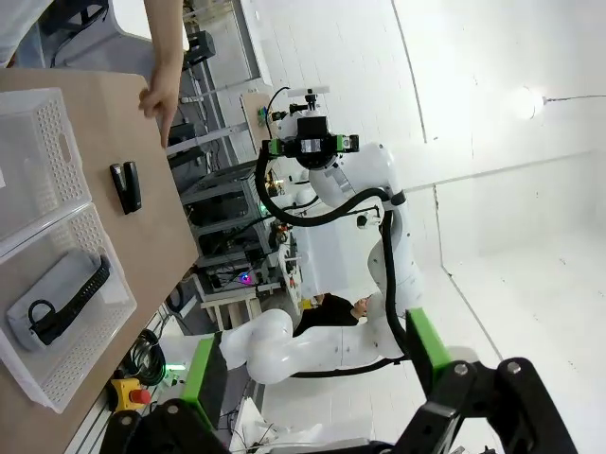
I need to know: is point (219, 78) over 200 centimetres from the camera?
yes

